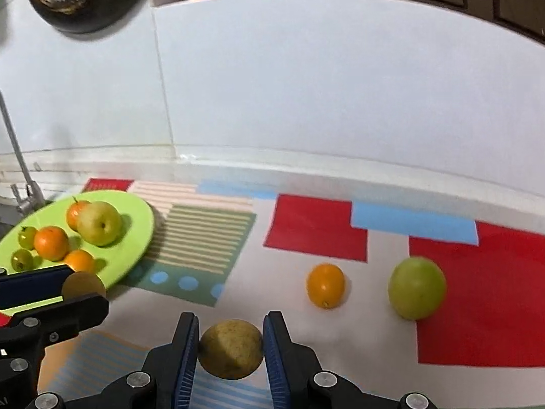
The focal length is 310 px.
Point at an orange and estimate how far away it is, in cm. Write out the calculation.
Pixel: (325, 280)
Edges: (306, 286), (345, 286)
Apparent span = 345 − 306 = 39 px
True span ≈ 3.1 cm
Distance from the camera = focal length × true span / apparent span = 310 × 3.1 / 39 = 24.6 cm
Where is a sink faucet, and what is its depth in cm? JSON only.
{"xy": [34, 200], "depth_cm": 41.3}
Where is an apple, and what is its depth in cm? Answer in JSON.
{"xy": [98, 219], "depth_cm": 30.3}
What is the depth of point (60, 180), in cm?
48.8
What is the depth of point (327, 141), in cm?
32.8
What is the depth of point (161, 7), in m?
0.281
